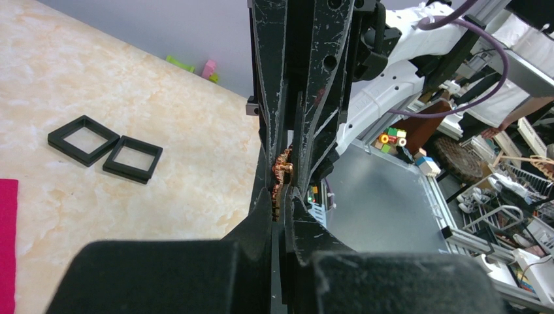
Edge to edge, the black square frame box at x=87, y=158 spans 7 cm.
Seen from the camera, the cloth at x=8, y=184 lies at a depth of 36 cm.
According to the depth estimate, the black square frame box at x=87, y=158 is 43 cm from the camera.
